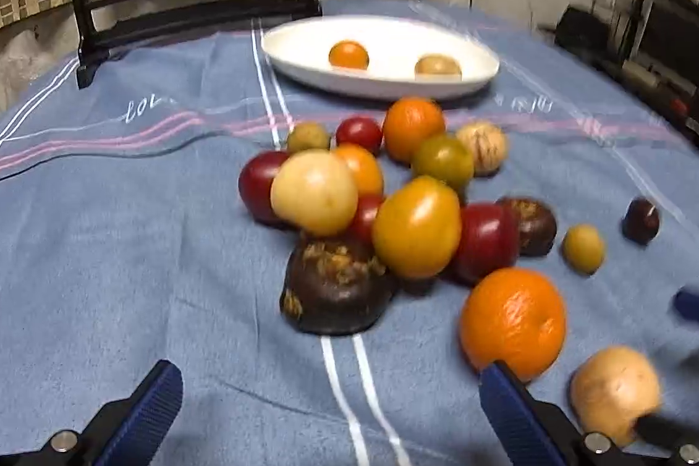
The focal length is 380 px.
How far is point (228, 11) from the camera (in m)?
0.460
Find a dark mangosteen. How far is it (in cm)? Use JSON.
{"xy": [335, 290], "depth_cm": 15.2}
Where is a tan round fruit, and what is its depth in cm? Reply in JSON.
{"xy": [614, 395], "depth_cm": 11.0}
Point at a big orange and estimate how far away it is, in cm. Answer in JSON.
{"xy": [512, 323], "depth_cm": 12.5}
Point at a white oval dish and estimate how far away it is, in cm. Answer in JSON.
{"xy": [379, 86], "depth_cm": 28.5}
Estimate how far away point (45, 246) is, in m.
0.186
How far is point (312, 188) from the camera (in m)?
0.156
